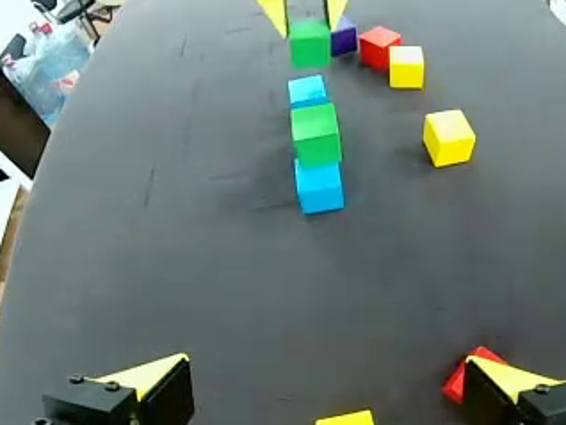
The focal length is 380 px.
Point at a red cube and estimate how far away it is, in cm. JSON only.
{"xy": [376, 40], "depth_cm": 32.7}
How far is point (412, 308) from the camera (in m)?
0.23
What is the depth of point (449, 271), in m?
0.24
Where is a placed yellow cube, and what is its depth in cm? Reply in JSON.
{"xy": [408, 64], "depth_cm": 30.6}
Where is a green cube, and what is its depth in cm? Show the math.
Location: (317, 146)
Endpoints: (292, 140), (338, 131)
Apparent size = √((338 - 292)² + (140 - 131)²) = 47 px
Physical size ≈ 3.0 cm
Depth = focal length × physical size / apparent size = 380 × 3.0 / 47 = 24.3 cm
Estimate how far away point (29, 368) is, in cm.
23.7
